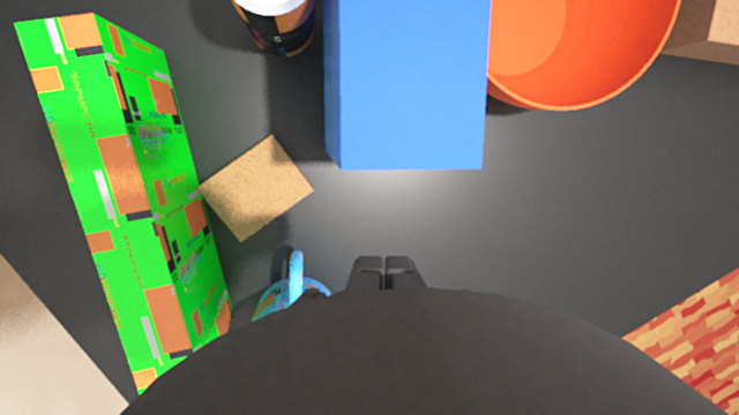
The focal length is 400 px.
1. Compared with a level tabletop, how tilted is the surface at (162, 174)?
90 deg
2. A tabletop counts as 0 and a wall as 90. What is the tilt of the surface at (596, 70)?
70 deg
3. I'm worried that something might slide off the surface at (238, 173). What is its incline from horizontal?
0 deg
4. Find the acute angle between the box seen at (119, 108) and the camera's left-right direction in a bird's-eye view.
80 deg
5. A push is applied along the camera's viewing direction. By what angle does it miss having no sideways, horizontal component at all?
14 deg
